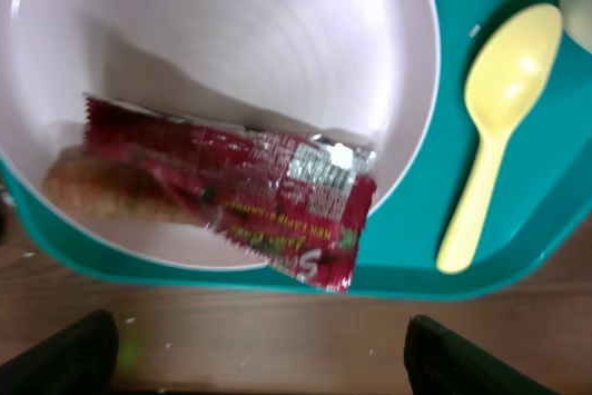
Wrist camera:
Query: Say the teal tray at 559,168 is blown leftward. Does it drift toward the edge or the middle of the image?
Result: the middle
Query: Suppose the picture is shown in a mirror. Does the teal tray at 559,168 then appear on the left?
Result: yes
